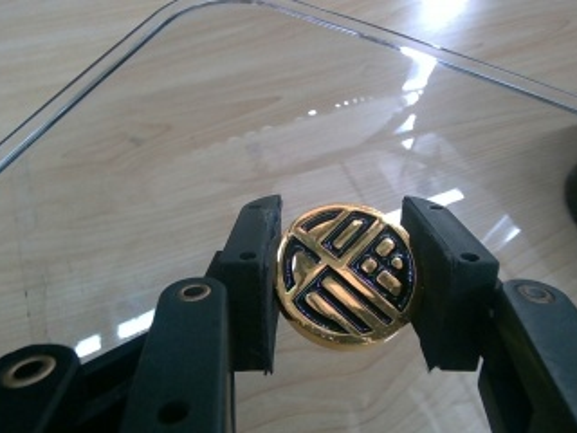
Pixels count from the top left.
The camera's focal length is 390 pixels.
The distance from the camera to the round knob located at <347, 273> is nine centimetres.
When the point at <505, 266> and the point at <478, 294> are compared by camera distance, the farther is the point at <505, 266>.
The point at <339, 211> has a depth from the camera of eleven centimetres.
Along the camera's viewing axis, the point at <33, 100> is twenty-five centimetres out.
The point at <291, 184> appears at a camera distance of twenty-two centimetres.
